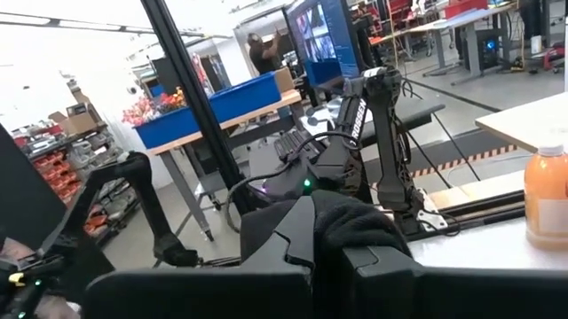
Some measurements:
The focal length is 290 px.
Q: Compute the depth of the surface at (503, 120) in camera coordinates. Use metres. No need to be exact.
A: 1.02 m
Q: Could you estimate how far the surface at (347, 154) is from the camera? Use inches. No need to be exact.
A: 20 in
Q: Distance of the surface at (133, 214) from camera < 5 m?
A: Yes
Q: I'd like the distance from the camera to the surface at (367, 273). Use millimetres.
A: 57 mm
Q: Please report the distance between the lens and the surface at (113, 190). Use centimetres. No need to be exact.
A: 345 cm
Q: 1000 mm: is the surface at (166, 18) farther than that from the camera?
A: No
